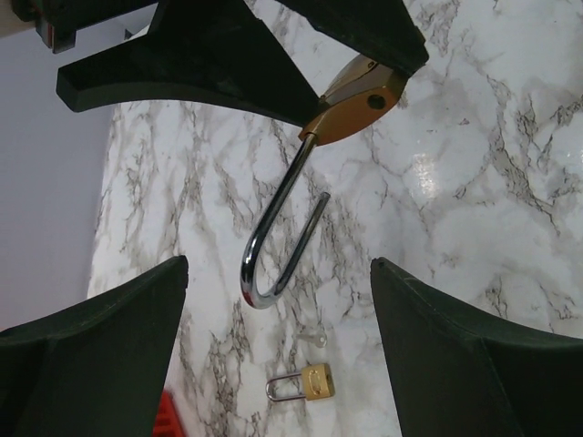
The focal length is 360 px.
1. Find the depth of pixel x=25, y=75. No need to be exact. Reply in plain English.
In camera coordinates, pixel x=25, y=75 has a depth of 0.58 meters.
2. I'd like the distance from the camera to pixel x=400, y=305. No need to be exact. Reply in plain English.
The distance from the camera to pixel x=400, y=305 is 0.11 meters.
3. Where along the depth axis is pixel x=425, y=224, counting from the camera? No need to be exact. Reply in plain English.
Looking through the camera, pixel x=425, y=224 is about 0.33 meters away.
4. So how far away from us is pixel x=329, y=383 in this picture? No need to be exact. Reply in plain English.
The depth of pixel x=329, y=383 is 0.33 meters.
